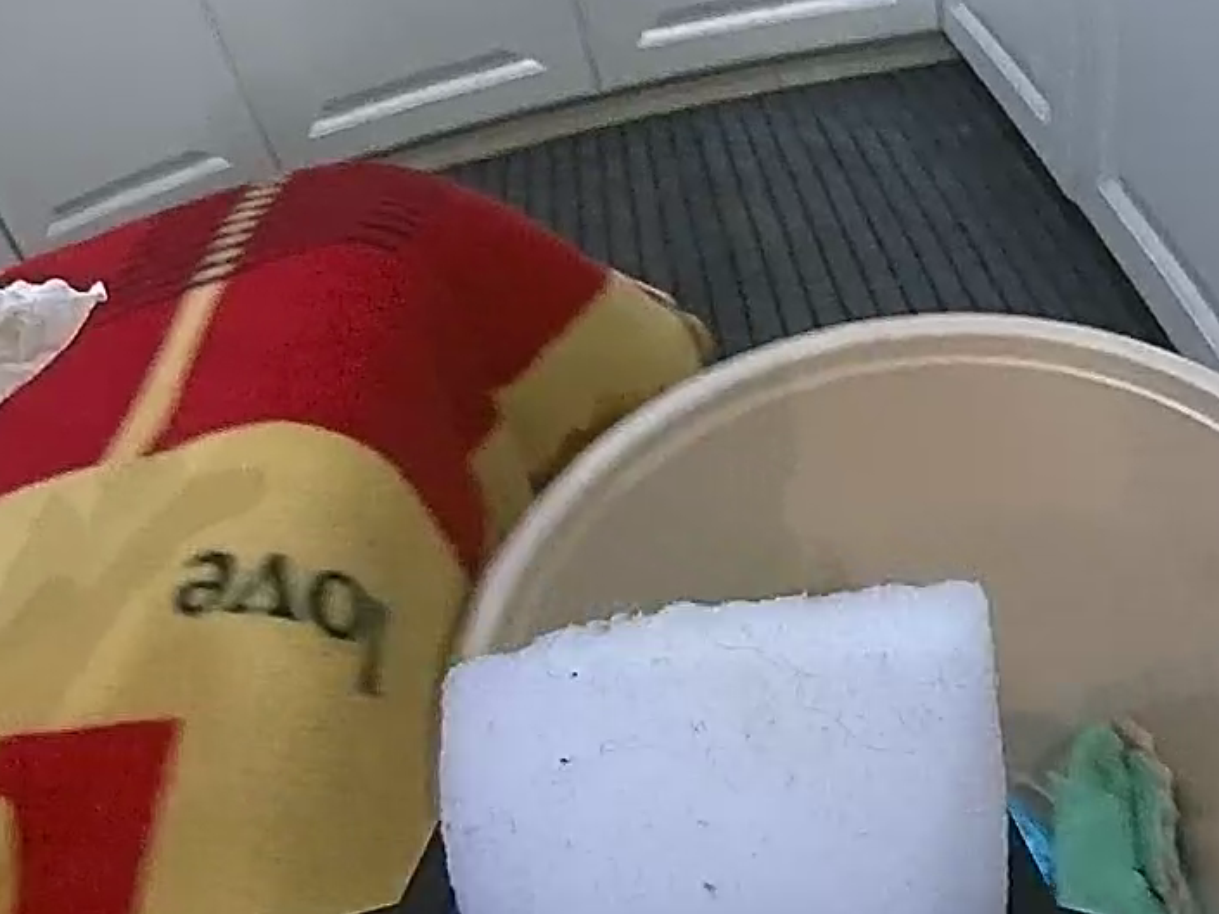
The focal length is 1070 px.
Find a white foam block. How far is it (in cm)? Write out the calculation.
Pixel: (682, 806)
Edges: (444, 834), (1004, 782)
Span in pixels = sqrt((1004 - 444)^2 + (834 - 782)^2) = 562 px
Physical span: about 5.4 cm
Distance from the camera = focal length * physical span / span in pixels = 1070 * 5.4 / 562 = 10.3 cm
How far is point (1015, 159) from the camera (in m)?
1.145
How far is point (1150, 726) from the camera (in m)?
0.398
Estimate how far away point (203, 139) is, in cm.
127.3
